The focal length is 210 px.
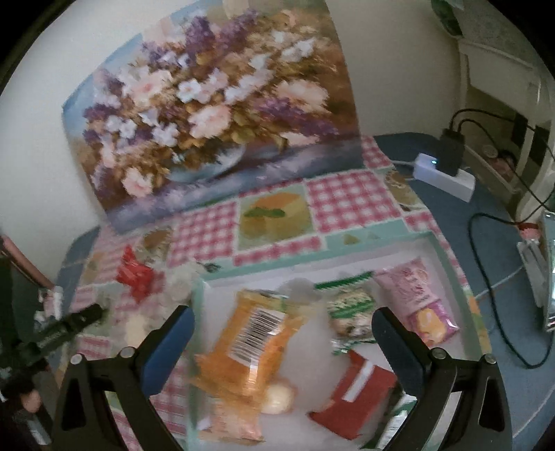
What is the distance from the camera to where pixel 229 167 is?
35.2cm

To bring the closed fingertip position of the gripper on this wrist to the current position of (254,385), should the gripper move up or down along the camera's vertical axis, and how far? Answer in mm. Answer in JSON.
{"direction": "down", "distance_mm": 66}

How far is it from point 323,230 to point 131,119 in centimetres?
40.2

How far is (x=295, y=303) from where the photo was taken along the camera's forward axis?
23.0 cm

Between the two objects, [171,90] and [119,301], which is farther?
[119,301]

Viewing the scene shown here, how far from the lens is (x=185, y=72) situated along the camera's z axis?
23.9 centimetres

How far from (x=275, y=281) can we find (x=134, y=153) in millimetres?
366

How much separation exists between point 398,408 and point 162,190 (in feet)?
1.602

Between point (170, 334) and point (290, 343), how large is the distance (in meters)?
0.154

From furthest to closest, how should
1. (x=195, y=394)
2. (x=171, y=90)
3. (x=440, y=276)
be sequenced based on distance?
(x=171, y=90) > (x=440, y=276) > (x=195, y=394)

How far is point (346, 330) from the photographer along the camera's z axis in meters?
0.180

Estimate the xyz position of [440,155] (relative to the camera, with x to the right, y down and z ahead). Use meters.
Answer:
(0.248, -0.138, 0.242)

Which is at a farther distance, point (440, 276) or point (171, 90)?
point (171, 90)

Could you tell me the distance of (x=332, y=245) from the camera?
0.875 ft

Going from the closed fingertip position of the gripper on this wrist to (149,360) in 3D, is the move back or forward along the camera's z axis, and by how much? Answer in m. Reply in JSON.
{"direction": "back", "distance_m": 0.071}

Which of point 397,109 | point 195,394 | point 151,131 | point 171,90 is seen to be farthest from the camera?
point 397,109

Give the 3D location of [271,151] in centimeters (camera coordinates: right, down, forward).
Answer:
(-1.6, -15.7, 33.5)

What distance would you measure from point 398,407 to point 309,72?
42.9cm

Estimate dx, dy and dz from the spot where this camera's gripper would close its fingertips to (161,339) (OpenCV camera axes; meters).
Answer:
(-0.050, 0.002, -0.058)

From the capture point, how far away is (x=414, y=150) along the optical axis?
1.151 feet

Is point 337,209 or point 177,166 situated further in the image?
point 177,166

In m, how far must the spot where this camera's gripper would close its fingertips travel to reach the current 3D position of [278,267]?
0.115

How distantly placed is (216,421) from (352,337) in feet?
0.484

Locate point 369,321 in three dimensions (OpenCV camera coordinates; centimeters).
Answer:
(8.3, 7.2, 17.7)

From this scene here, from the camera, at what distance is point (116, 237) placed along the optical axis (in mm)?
432

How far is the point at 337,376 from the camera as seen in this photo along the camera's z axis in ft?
0.561

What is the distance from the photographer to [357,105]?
0.365m
